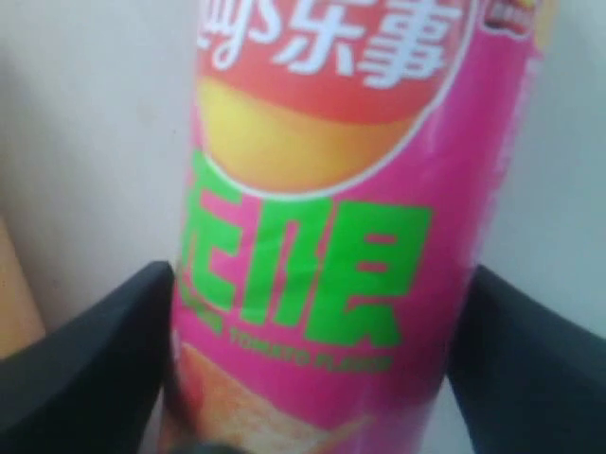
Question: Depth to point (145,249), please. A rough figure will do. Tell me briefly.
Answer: Roughly 16 cm from the viewpoint.

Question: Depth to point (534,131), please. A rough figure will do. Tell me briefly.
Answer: Roughly 13 cm from the viewpoint.

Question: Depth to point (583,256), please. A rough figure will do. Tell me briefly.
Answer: Roughly 13 cm from the viewpoint.

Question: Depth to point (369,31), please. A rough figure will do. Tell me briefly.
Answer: Roughly 7 cm from the viewpoint.

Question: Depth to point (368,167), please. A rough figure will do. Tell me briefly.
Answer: Roughly 7 cm from the viewpoint.

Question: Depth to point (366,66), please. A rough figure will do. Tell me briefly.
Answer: Roughly 7 cm from the viewpoint.

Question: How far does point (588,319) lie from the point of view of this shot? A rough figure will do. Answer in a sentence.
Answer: It's roughly 14 cm from the lens.

